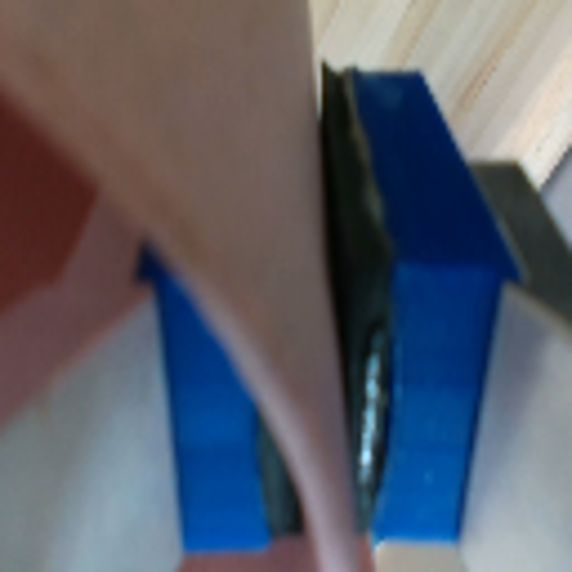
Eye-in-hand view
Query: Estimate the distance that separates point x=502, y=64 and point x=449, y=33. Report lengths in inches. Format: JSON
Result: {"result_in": 3.1}
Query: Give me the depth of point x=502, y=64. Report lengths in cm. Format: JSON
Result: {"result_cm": 68.1}
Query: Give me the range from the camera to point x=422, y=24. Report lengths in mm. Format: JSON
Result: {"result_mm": 653}
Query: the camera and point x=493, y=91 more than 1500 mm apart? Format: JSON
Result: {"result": false}
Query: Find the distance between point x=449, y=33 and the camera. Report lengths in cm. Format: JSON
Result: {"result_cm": 66.0}
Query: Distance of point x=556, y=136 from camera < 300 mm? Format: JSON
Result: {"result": false}
